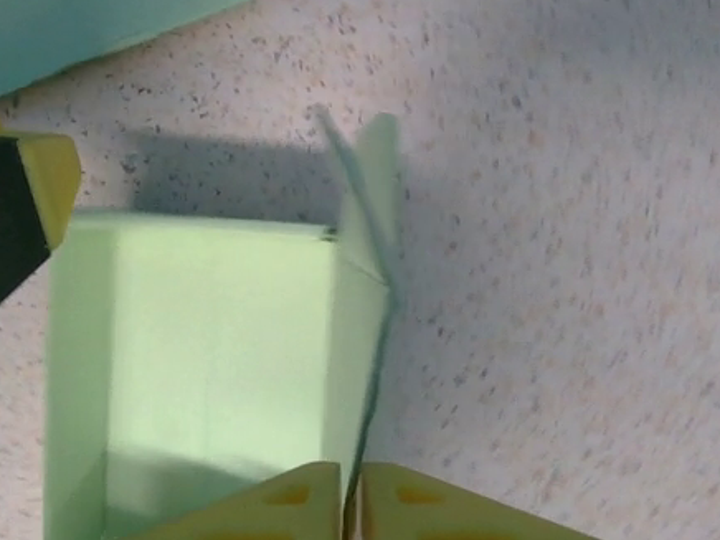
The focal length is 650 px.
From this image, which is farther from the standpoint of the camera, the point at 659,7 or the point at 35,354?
the point at 35,354

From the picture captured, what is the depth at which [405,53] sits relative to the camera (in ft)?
0.86

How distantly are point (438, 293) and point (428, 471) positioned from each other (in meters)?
0.07

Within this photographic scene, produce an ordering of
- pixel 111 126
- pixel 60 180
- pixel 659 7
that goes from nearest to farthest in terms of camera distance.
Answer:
pixel 60 180, pixel 659 7, pixel 111 126

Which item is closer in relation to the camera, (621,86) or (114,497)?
(621,86)

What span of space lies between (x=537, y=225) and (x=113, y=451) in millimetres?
209

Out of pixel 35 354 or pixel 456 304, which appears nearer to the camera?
pixel 456 304

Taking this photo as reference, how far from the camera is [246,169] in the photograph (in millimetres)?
274

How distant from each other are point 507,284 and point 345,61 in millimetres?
113

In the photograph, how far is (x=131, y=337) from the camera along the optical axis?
285 millimetres

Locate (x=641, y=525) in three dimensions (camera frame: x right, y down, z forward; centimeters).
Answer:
(11.1, 10.1, 25.8)

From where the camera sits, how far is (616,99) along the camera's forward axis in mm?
252

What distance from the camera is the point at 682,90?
9.76 inches

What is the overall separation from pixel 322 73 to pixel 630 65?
12.1 centimetres

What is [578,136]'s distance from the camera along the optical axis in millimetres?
254

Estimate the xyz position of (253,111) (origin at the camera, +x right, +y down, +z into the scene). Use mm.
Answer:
(-45, -68, 272)

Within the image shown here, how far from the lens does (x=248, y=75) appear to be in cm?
27.2

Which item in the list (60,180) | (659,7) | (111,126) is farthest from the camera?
(111,126)

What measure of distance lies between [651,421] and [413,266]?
11.0 centimetres

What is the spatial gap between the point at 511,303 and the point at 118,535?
202mm

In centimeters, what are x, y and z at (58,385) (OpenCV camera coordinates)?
(-12.3, 4.7, 26.0)

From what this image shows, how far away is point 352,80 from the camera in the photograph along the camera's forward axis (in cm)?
26.6

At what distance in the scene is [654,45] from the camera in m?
0.25
